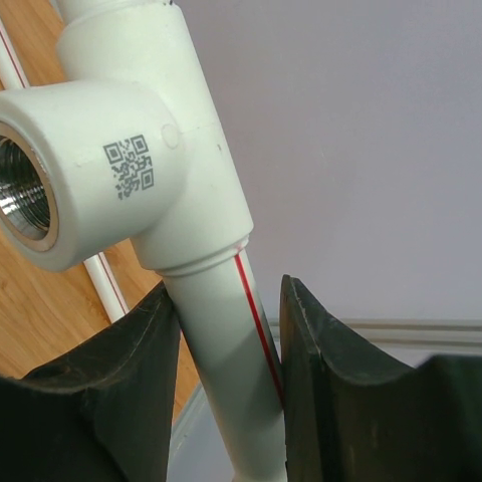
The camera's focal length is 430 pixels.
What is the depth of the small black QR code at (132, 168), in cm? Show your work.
Actual size ≈ 1.1 cm
Edge pixels: (123, 140), (139, 190)
Size in the image = √((139 − 123)² + (190 − 140)²) = 52 px
Depth = focal length × actual size / size in the image = 430 × 1.1 / 52 = 9.1 cm
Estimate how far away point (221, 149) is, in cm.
11.1
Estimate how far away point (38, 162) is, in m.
0.079
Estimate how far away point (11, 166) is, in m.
0.092
